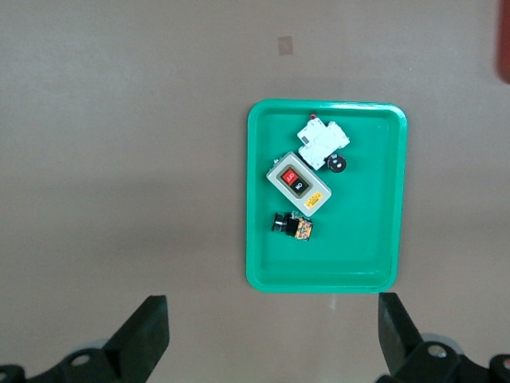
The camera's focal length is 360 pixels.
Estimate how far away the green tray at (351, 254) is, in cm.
61.8
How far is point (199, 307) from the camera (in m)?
0.643
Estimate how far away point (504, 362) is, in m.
0.097
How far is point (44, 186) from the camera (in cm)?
59.7
